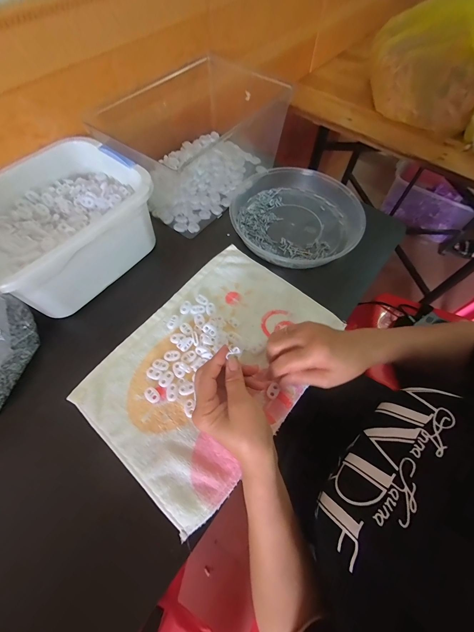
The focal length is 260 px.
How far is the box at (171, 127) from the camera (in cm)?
49.3
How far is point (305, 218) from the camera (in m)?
0.462
